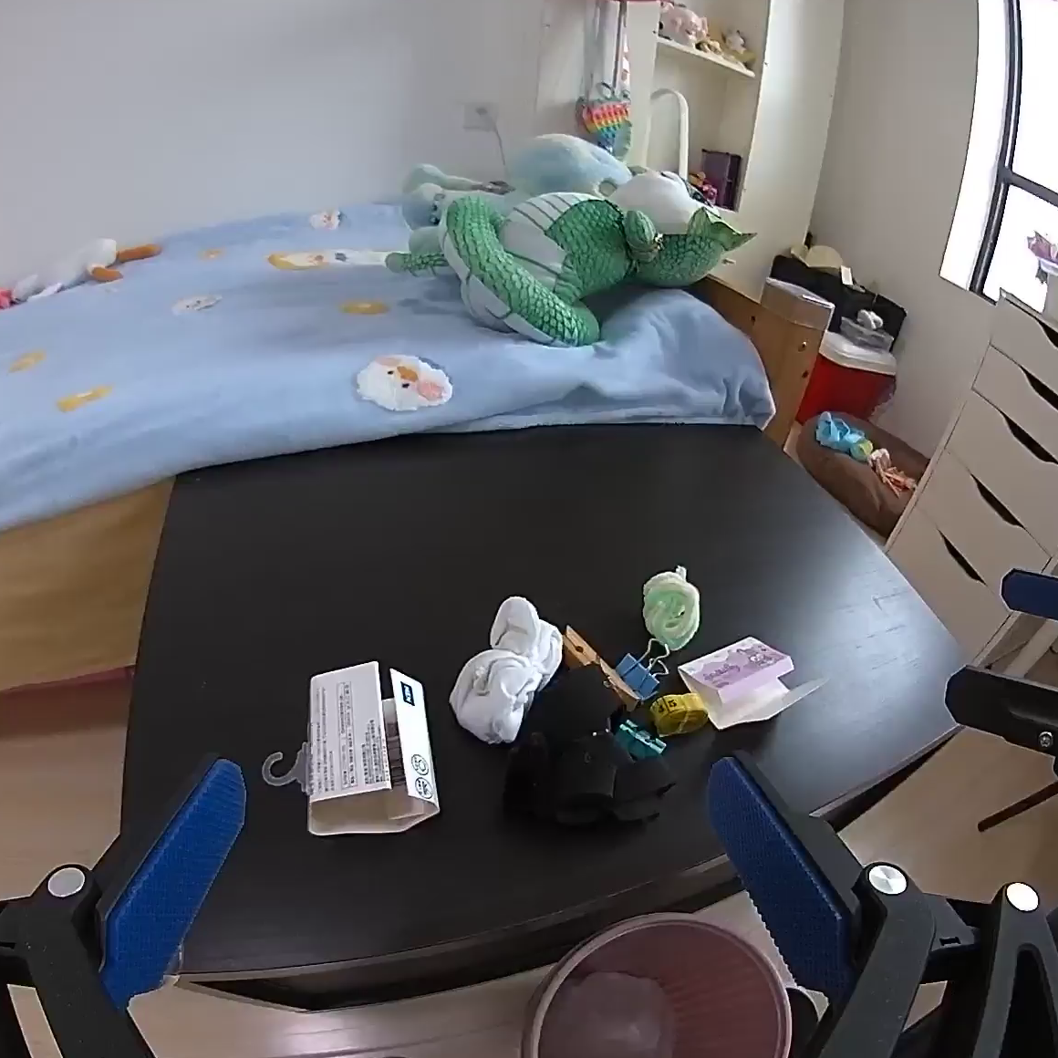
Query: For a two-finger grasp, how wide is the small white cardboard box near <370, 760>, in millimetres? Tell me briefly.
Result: The small white cardboard box near <370, 760> measures 52 millimeters across.
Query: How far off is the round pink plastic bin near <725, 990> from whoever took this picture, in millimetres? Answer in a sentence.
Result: From the viewpoint of this photo, the round pink plastic bin near <725, 990> is 368 millimeters away.
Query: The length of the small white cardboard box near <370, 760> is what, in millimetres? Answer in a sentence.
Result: Measured end to end, the small white cardboard box near <370, 760> is approximately 75 millimeters.
